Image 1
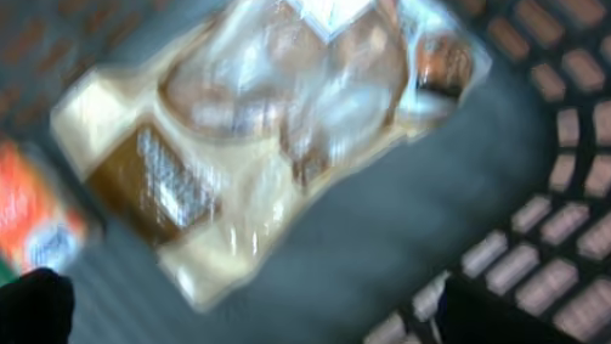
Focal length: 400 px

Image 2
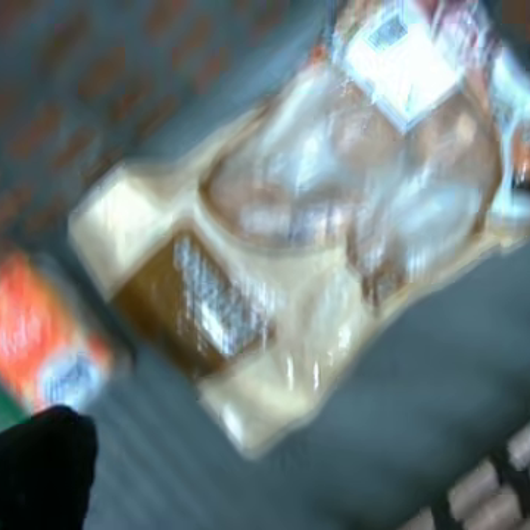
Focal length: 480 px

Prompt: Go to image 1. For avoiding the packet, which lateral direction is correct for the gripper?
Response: right

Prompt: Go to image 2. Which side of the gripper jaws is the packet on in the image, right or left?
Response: left

